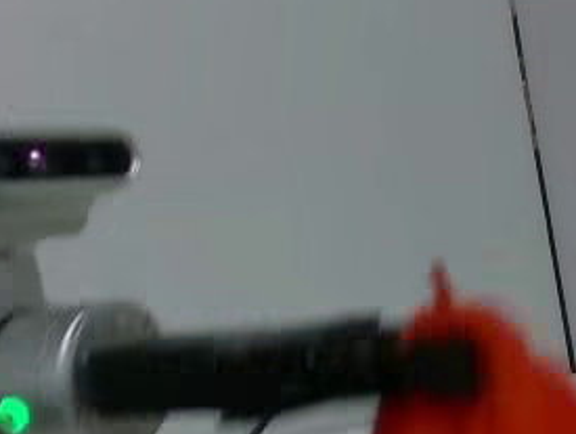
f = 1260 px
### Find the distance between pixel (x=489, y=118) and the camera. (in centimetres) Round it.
96 centimetres.

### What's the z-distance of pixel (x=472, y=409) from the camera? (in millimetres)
391 millimetres.

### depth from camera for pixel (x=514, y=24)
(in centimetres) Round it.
96 centimetres.

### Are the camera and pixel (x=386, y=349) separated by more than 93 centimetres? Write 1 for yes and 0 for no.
0

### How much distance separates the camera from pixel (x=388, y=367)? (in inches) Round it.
16 inches.

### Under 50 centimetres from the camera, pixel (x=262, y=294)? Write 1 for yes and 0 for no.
0

